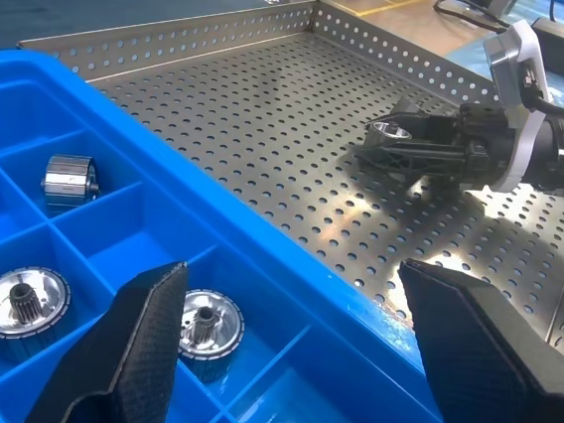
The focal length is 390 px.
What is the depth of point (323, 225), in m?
0.28
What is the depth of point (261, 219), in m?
0.17
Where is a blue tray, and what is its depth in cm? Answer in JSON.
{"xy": [324, 394], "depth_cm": 17.1}
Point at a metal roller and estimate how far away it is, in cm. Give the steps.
Pixel: (213, 320)
Endpoints: (206, 382), (217, 292)
Apparent size = sqrt((217 - 206)^2 + (382 - 292)^2) = 91 px
Actual size ≈ 3.9 cm
Depth = focal length * actual size / apparent size = 390 * 3.9 / 91 = 16.7 cm
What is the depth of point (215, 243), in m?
0.18
